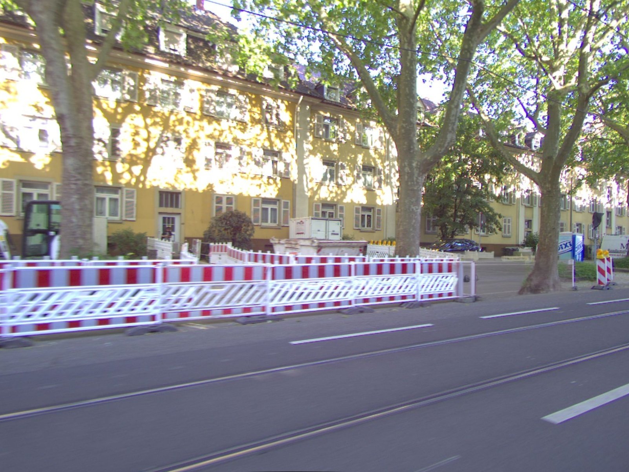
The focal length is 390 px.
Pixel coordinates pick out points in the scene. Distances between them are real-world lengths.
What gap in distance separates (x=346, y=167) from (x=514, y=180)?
2051 centimetres

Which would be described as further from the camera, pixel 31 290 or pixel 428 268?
pixel 428 268

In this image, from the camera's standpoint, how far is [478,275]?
1118cm

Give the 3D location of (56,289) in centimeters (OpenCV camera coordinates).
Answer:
(-479, 95, 696)

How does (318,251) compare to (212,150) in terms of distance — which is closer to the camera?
(318,251)

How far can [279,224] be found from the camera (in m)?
24.3

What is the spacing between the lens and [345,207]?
27.7 meters

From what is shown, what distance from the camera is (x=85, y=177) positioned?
8.67 m

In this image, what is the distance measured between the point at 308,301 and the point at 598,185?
174ft

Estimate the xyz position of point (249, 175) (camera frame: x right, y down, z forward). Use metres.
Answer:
(-3.91, -3.47, 23.12)

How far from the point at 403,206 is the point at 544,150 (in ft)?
34.1

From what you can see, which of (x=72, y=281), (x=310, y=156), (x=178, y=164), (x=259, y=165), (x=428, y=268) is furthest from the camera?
(x=310, y=156)

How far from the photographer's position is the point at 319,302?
814cm

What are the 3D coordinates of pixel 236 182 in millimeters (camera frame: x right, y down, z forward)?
(-4601, -3030, 22672)

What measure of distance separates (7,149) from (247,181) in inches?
455

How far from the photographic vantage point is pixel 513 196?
127ft

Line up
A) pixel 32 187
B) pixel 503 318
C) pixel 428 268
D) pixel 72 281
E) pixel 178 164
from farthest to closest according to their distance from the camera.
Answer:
pixel 178 164 > pixel 32 187 > pixel 428 268 > pixel 503 318 > pixel 72 281

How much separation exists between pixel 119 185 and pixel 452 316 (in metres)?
17.6

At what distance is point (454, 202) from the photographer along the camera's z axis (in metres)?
29.4

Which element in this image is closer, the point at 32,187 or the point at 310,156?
the point at 32,187

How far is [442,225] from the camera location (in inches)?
1162

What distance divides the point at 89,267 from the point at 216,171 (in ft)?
50.8

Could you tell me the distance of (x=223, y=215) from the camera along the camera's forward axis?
2009 cm
